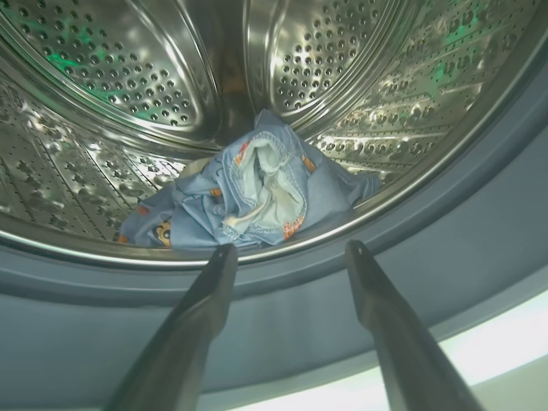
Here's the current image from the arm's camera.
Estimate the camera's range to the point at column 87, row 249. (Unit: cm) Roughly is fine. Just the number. 17
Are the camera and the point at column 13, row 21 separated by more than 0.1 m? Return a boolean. True
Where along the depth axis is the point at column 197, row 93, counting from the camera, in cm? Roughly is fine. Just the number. 37
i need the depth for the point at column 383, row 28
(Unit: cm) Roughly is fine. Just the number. 33
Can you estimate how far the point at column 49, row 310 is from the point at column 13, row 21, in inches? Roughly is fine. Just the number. 13
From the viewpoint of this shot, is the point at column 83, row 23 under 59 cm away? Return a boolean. True
